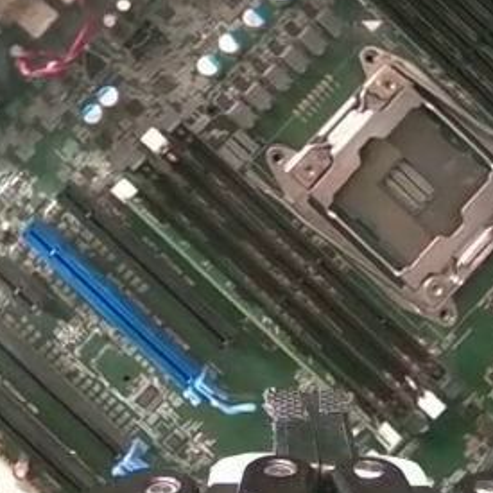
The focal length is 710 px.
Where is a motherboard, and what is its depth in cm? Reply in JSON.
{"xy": [321, 162], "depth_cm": 28.4}
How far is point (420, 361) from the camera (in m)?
0.284
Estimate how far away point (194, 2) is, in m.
0.289
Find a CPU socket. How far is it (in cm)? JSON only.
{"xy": [406, 180], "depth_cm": 28.7}
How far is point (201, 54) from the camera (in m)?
0.288
